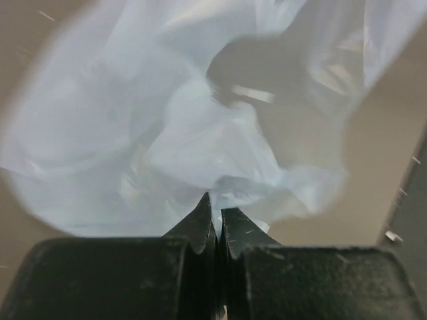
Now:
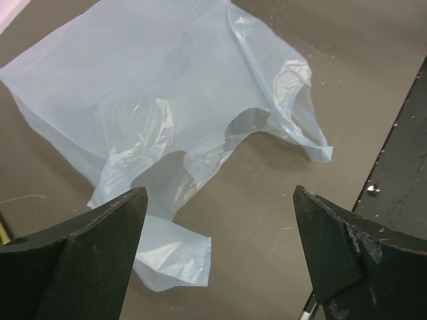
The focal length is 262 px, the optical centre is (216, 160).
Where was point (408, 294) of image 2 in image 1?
on the gripper
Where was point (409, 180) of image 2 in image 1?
out of view
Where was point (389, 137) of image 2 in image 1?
[412, 176]
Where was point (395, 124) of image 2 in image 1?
[417, 160]
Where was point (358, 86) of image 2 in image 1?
[377, 115]
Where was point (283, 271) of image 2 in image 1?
out of view
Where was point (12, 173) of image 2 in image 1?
out of view
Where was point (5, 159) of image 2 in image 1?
out of view
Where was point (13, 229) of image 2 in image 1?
out of view
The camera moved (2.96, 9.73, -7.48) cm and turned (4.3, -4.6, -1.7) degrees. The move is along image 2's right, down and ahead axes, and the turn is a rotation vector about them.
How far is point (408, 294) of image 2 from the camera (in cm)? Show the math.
Same point in image 1: it moves with the camera, so can't triangulate
Depth by eye ≈ 6.0 cm
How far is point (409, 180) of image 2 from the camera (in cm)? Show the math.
Same point in image 1: out of view, so can't triangulate
Depth by eye ≈ 40.5 cm
